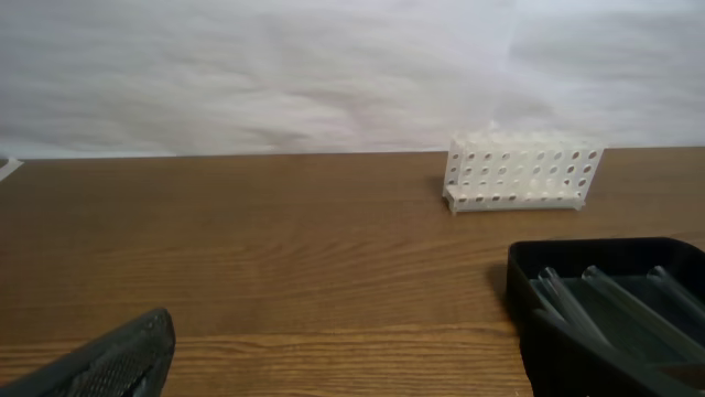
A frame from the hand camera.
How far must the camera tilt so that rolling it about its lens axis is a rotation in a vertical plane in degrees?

30

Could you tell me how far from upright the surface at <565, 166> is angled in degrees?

0

